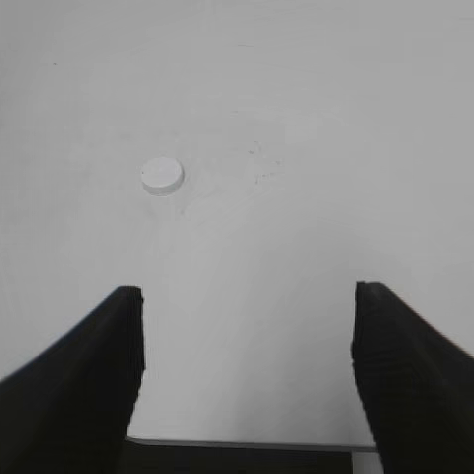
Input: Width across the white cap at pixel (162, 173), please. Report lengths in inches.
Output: roughly 1.6 inches
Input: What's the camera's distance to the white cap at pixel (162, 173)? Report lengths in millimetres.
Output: roughly 462 millimetres
